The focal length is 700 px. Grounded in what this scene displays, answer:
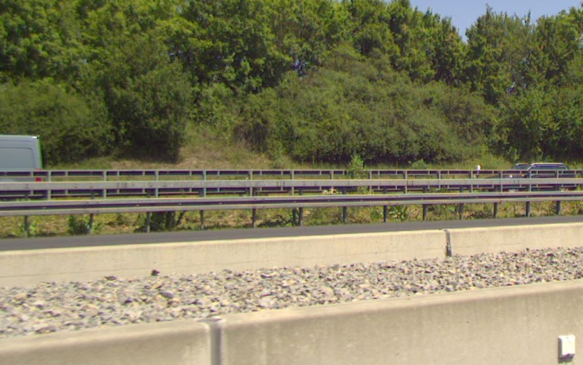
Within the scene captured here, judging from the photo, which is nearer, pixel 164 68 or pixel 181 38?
pixel 164 68

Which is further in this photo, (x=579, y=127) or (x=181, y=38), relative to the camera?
(x=579, y=127)

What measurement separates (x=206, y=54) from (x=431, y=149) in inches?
600

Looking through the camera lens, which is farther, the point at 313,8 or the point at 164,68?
the point at 313,8

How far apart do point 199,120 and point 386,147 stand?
37.7 feet

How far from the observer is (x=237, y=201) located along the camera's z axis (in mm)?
18630

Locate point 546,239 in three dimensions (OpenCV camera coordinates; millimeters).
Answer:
(2433, 536, 6453)

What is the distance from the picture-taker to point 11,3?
3878 cm

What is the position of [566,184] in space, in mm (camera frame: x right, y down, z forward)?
(9212, 98, 22383)

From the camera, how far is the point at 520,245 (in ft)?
20.3

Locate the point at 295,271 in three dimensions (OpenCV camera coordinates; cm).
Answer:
(4, 60, 502)

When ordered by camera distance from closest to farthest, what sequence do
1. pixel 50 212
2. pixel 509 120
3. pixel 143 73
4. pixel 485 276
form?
pixel 485 276 → pixel 50 212 → pixel 143 73 → pixel 509 120

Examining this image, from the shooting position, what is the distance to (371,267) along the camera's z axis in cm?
515

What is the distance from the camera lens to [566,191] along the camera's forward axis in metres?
22.6

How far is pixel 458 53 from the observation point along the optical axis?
171ft

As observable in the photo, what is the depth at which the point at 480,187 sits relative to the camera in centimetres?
2133

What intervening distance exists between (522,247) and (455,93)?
1703 inches

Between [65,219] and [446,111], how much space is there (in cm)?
3441

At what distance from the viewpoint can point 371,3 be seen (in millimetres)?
51598

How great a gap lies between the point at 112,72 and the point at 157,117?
3.18m

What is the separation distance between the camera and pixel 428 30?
53355 millimetres

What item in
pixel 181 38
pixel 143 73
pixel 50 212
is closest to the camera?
pixel 50 212

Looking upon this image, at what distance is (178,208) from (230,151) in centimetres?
2066
